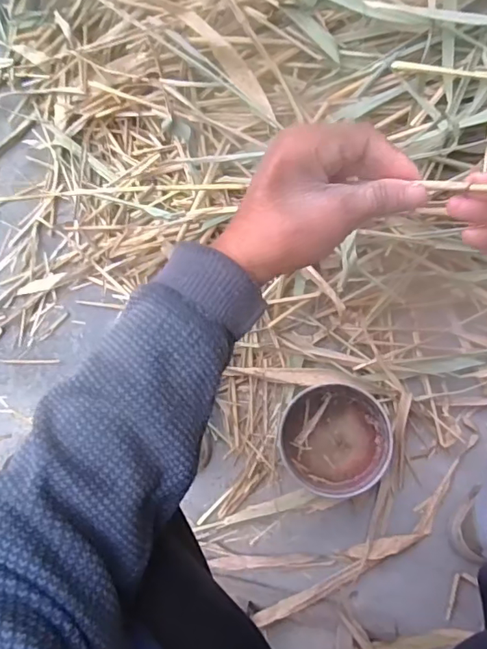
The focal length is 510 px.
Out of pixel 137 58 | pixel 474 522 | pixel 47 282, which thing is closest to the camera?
pixel 474 522

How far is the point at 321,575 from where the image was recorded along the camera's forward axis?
0.765 metres

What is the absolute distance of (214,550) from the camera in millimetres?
801

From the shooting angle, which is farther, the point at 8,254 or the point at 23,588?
the point at 8,254

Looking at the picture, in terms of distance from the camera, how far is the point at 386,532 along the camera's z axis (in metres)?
0.774

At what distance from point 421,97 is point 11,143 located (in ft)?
2.269

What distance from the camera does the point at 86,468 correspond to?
0.276 metres

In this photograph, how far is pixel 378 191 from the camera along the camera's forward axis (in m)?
0.307

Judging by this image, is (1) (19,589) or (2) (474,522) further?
(2) (474,522)

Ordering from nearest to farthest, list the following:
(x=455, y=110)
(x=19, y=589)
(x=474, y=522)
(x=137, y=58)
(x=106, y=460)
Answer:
1. (x=19, y=589)
2. (x=106, y=460)
3. (x=455, y=110)
4. (x=474, y=522)
5. (x=137, y=58)

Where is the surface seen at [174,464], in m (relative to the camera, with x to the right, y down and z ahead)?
(-0.041, 0.083, 0.299)

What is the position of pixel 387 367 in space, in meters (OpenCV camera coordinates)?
(0.222, 0.066, 0.776)

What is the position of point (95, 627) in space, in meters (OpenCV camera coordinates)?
(-0.075, 0.154, 0.257)

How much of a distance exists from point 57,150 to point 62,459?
29.15 inches

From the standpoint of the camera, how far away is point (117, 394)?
27.9 centimetres

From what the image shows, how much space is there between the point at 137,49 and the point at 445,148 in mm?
506

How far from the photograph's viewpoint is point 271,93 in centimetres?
70.9

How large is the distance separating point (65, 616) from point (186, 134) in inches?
25.66

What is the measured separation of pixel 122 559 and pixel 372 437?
56.0 cm

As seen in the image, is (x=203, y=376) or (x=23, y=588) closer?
(x=23, y=588)

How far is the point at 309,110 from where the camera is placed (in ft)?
2.222

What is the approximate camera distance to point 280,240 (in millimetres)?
296
